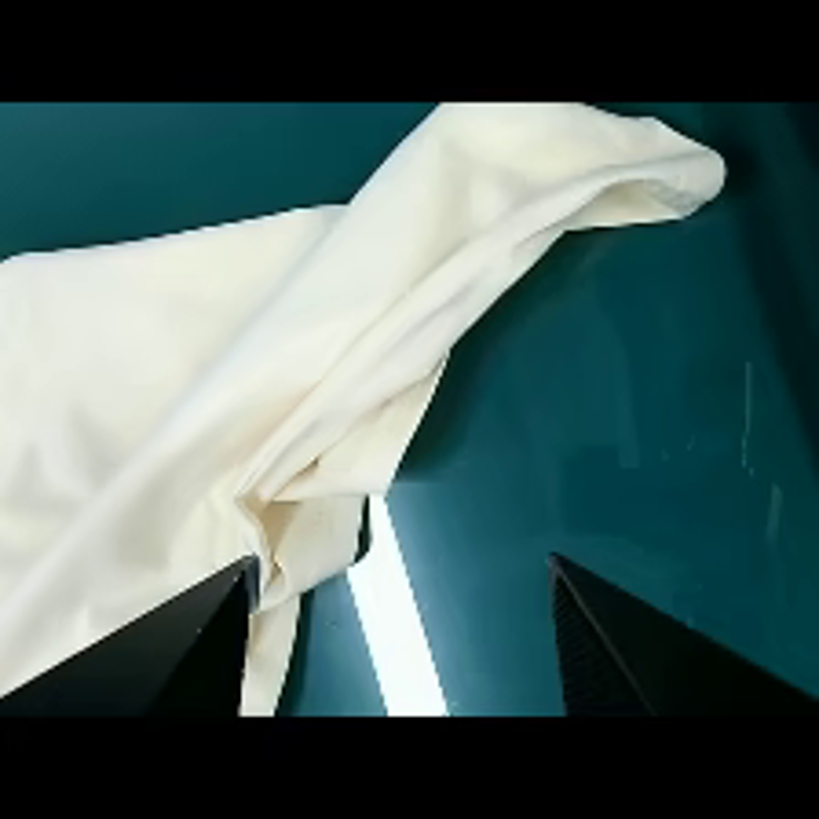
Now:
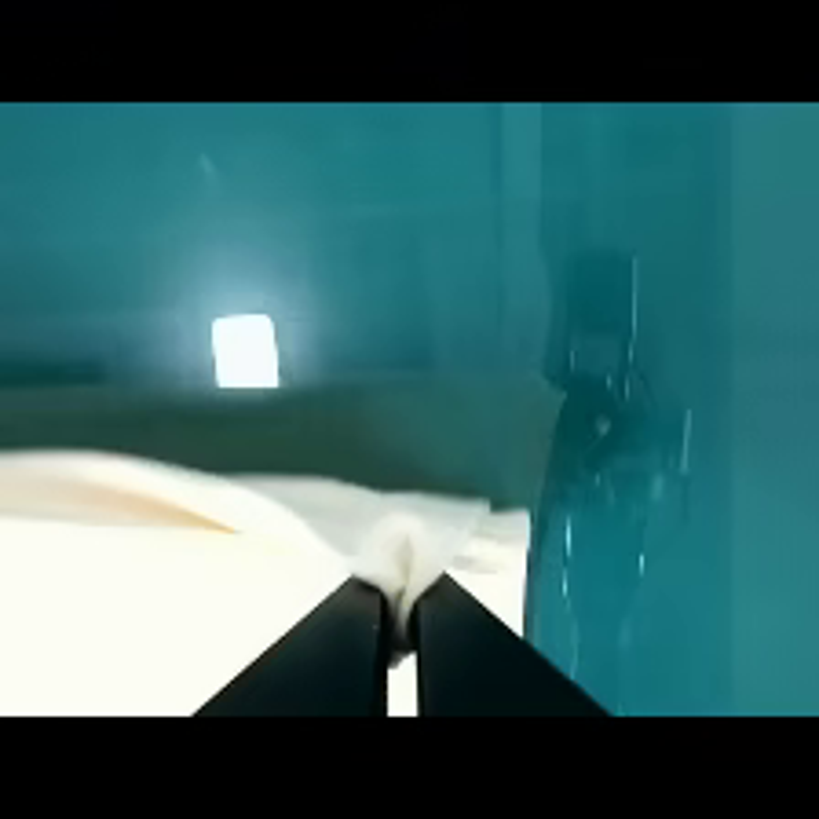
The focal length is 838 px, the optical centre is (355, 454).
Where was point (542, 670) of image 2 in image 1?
on the gripper
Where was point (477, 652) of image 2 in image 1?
on the gripper
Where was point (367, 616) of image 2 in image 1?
on the gripper
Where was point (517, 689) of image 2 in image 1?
on the gripper
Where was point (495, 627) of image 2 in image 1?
on the gripper
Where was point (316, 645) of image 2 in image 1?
on the gripper
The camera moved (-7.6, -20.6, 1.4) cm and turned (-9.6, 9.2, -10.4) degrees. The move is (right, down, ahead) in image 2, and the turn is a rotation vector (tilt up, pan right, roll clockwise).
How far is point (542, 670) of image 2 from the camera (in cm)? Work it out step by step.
Match in image 1: it moves with the camera, so can't triangulate
Depth ≈ 11.9 cm
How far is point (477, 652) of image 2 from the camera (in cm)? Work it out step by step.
Match in image 1: it moves with the camera, so can't triangulate
Depth ≈ 12.3 cm
